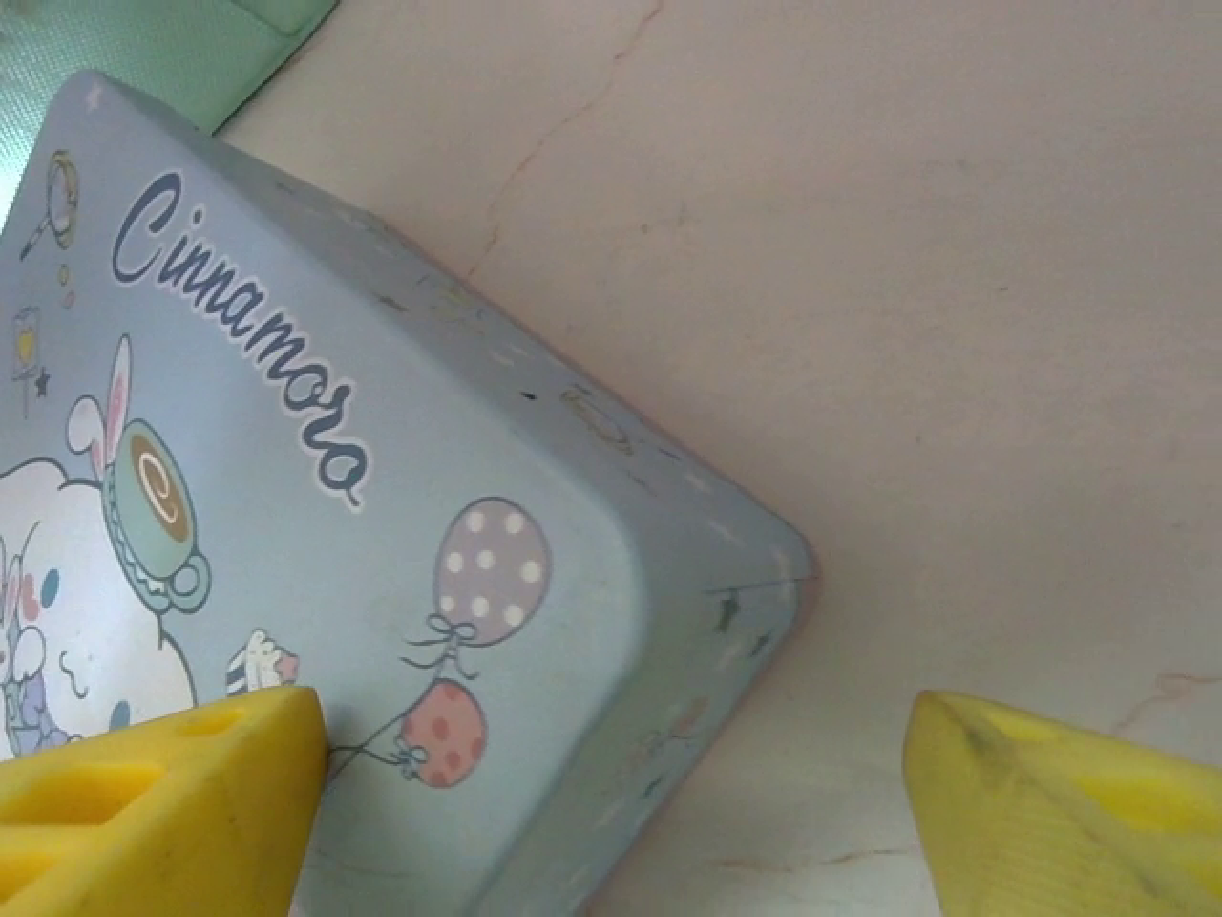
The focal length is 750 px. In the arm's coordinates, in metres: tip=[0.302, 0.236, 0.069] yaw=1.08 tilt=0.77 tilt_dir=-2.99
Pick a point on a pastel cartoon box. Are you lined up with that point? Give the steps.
Pastel cartoon box: at (291, 463)
Going straight down, the gripper lands at: (618, 726)
Gap right in the picture ~ -0.044 m
Gap up in the picture ~ 0.033 m
Picture right, in the arm's axes = (cos(yaw), sin(yaw)) = (cos(1.08), sin(1.08)) = (0.471, 0.882)
Picture up, in the arm's axes = (-sin(yaw), cos(yaw)) = (-0.882, 0.471)
Move = gap right * picture right + gap up * picture up = -0.044 * (0.471, 0.882) + 0.033 * (-0.882, 0.471) = (-0.050, -0.023) m
New position = tip + move = (0.302, 0.236) + (-0.050, -0.023) = (0.252, 0.213) m
Length of the move = sqrt((-0.050)**2 + (-0.023)**2) = 0.055 m
Lined up (within 0.02 m)? 0.055 >= 0.02, so no
